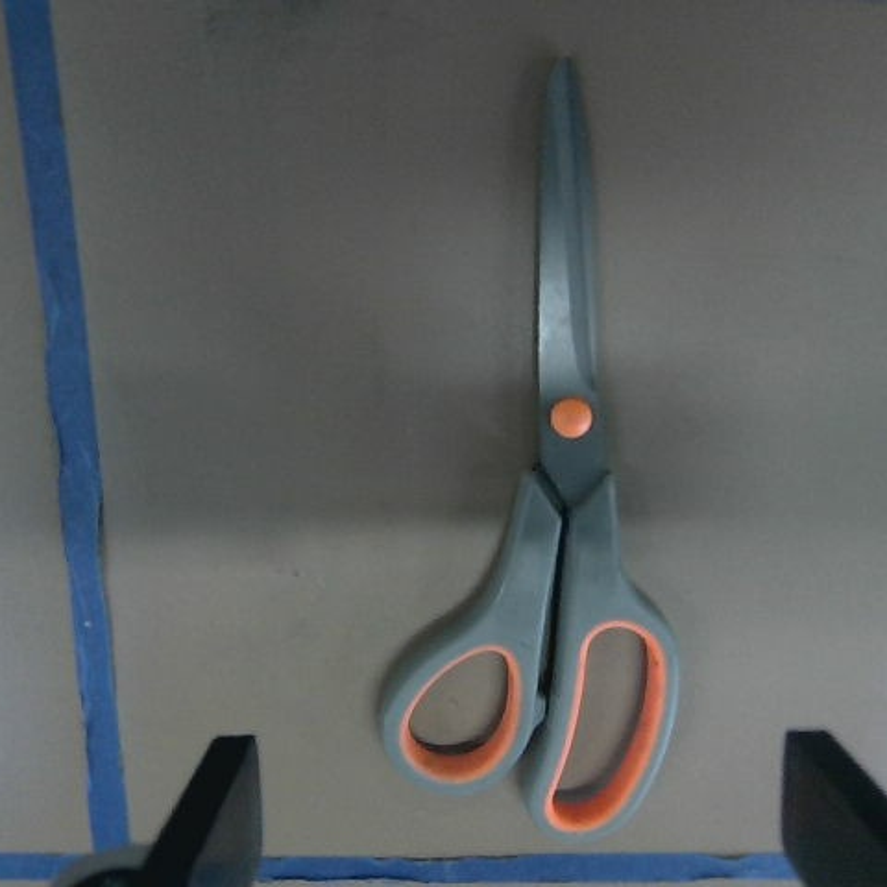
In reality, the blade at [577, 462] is 0.014 meters wide.
